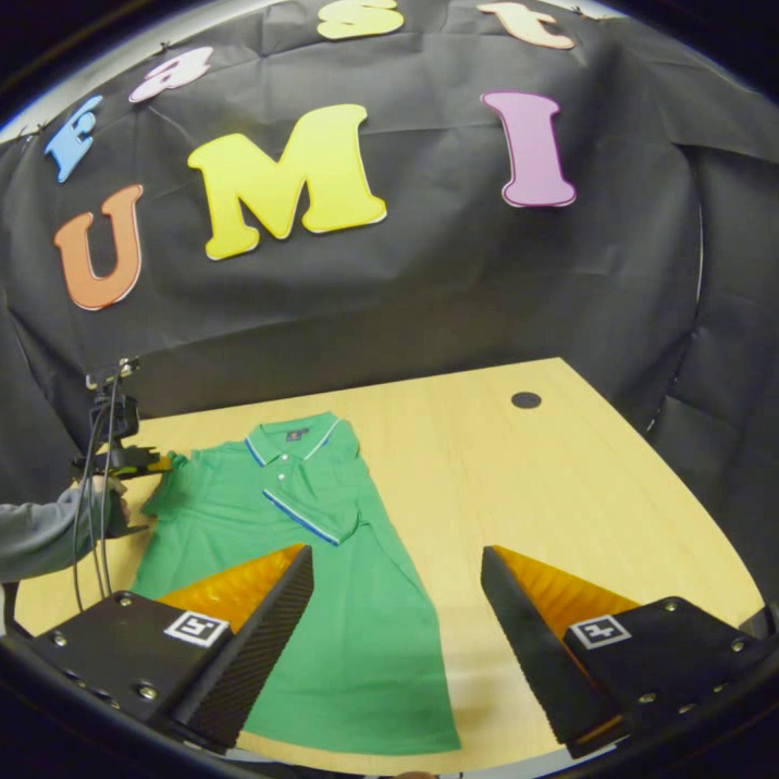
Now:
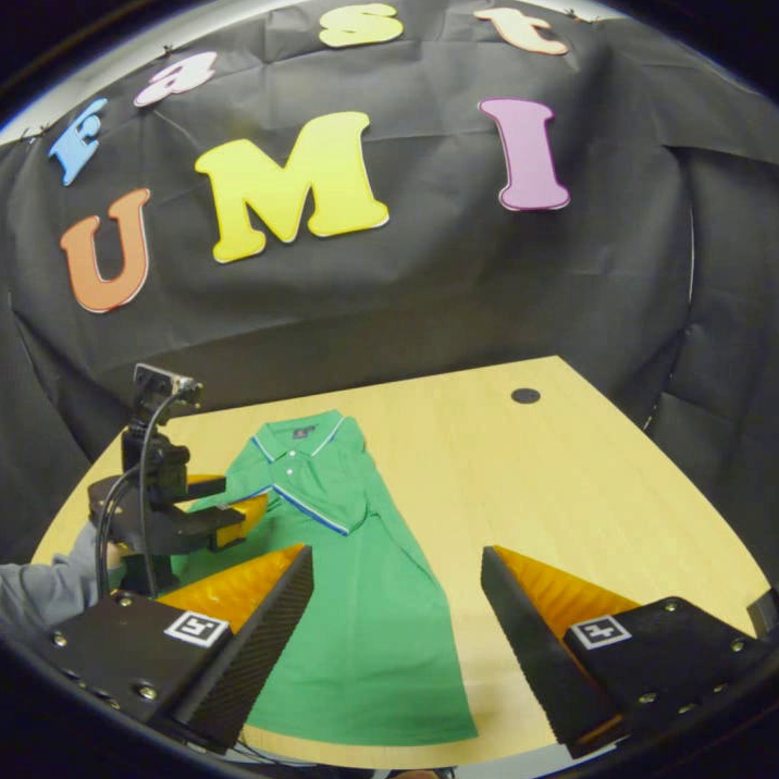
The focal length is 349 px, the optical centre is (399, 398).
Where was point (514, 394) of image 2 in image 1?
[514, 397]
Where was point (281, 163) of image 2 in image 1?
[275, 158]
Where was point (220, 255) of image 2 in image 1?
[213, 252]
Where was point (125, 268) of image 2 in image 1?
[118, 265]
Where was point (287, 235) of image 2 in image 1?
[281, 231]
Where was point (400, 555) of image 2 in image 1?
[391, 568]
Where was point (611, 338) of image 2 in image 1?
[616, 340]
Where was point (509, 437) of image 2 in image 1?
[507, 443]
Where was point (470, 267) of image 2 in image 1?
[471, 265]
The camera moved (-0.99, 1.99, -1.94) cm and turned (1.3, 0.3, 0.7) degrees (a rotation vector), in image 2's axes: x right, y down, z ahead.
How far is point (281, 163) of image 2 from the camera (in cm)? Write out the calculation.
In image 1: (275, 158)
Lens distortion: too large to triangulate
Depth by eye ≈ 49.7 cm
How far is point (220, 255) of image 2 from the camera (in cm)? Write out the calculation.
In image 1: (213, 252)
Lens distortion: too large to triangulate
Depth by eye ≈ 58.2 cm
